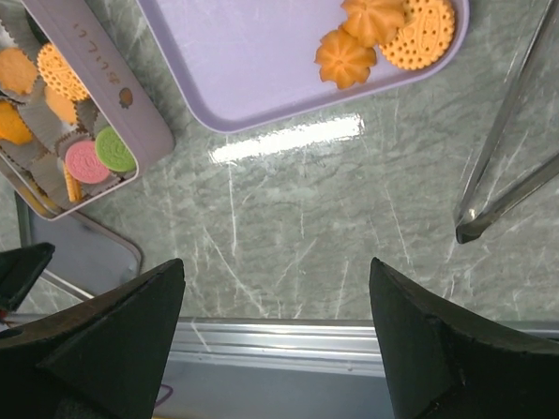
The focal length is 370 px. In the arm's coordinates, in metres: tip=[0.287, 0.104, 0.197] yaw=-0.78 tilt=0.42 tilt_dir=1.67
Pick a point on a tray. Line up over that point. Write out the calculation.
Tray: at (239, 55)
Where the gripper would land: (358, 119)
Offset right in the image ≈ -0.098 m
Offset up in the image ≈ 0.042 m
Image right, in the arm's axes = (cos(yaw), sin(yaw)) = (cos(-0.78), sin(-0.78)) = (0.711, -0.703)
Image up, in the arm's axes = (-sin(yaw), cos(yaw)) = (0.703, 0.711)
Move = offset right × image right + offset up × image up = -0.098 × (0.711, -0.703) + 0.042 × (0.703, 0.711) = (-0.040, 0.099) m
Goal = tip + move = (0.287, 0.104) + (-0.040, 0.099) = (0.247, 0.203) m
Length of the move = √((-0.040)² + 0.099²) = 0.107 m
Lined up to begin with (within 0.02 m)? 0.107 ≥ 0.02, so no
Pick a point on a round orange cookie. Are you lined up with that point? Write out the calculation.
Round orange cookie: at (423, 41)
Where the gripper would land: (358, 119)
Offset right in the image ≈ 0.039 m
Offset up in the image ≈ 0.061 m
Image right, in the arm's axes = (cos(yaw), sin(yaw)) = (cos(-0.78), sin(-0.78)) = (0.711, -0.703)
Image up, in the arm's axes = (-sin(yaw), cos(yaw)) = (0.703, 0.711)
Move = offset right × image right + offset up × image up = 0.039 × (0.711, -0.703) + 0.061 × (0.703, 0.711) = (0.071, 0.016) m
Goal = tip + move = (0.287, 0.104) + (0.071, 0.016) = (0.358, 0.120) m
Length of the move = √(0.071² + 0.016²) = 0.073 m
Lined up (within 0.02 m)? 0.073 ≥ 0.02, so no
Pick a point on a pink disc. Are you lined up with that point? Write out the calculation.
Pink disc: at (83, 164)
Where the gripper would land: (358, 119)
Offset right in the image ≈ -0.268 m
Offset up in the image ≈ -0.064 m
Image right, in the arm's axes = (cos(yaw), sin(yaw)) = (cos(-0.78), sin(-0.78)) = (0.711, -0.703)
Image up, in the arm's axes = (-sin(yaw), cos(yaw)) = (0.703, 0.711)
Move = offset right × image right + offset up × image up = -0.268 × (0.711, -0.703) + (-0.064) × (0.703, 0.711) = (-0.236, 0.143) m
Goal = tip + move = (0.287, 0.104) + (-0.236, 0.143) = (0.051, 0.247) m
Length of the move = √((-0.236)² + 0.143²) = 0.276 m
Lined up (within 0.02 m)? 0.276 ≥ 0.02, so no
